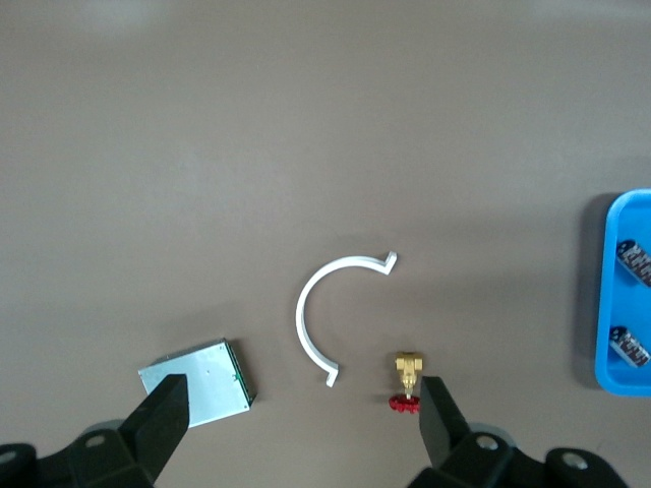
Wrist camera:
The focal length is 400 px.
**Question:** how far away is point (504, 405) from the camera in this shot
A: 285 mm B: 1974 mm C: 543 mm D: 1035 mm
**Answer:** C

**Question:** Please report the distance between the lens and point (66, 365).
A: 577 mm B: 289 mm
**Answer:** A

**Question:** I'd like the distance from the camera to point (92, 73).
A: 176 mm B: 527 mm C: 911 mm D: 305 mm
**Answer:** B

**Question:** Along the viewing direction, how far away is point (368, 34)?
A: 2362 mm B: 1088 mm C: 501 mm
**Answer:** C

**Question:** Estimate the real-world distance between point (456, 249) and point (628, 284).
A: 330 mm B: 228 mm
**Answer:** B

